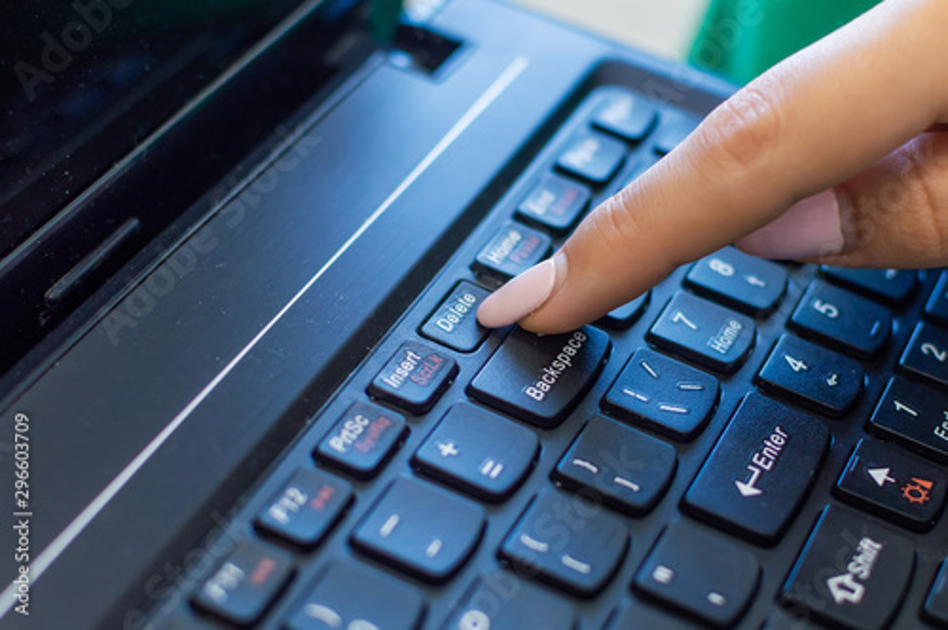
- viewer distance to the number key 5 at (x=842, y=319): 23.4 cm.
